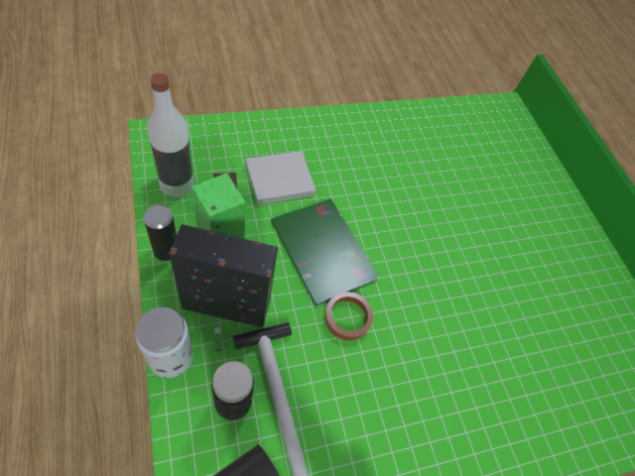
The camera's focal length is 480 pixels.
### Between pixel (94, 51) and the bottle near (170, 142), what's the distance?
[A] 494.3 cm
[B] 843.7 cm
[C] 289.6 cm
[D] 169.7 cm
[D]

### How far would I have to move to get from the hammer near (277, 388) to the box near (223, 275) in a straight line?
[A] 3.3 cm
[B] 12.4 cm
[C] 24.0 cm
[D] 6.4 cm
[C]

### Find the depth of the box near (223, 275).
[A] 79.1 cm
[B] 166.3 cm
[A]

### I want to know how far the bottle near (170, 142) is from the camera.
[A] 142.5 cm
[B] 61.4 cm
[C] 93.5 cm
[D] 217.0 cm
[C]

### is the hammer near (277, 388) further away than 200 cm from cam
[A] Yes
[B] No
[B]

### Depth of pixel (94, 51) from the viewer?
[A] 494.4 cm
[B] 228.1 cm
[B]

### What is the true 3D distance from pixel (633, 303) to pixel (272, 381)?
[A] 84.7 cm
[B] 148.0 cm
[A]

